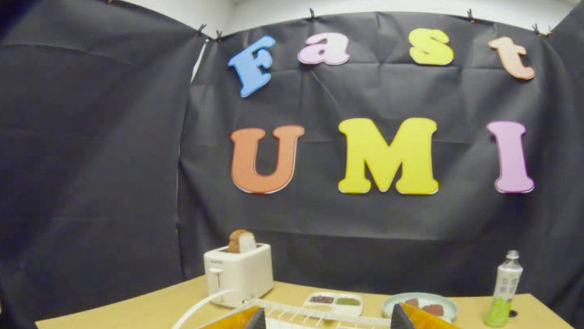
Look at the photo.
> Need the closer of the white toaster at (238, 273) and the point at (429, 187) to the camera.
The white toaster at (238, 273) and the point at (429, 187) differ in depth, and the closer of them is the white toaster at (238, 273).
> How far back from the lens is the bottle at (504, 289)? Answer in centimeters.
The bottle at (504, 289) has a depth from the camera of 34.5 cm.
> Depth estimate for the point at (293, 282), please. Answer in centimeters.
From the viewpoint of this photo, the point at (293, 282) is 86.6 cm away.
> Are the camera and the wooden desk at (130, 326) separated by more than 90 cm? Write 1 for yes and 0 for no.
0
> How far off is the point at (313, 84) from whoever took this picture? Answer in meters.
The distance from the camera to the point at (313, 84) is 1.013 m.
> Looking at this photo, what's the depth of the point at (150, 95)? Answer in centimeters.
In camera coordinates, the point at (150, 95) has a depth of 98.1 cm.
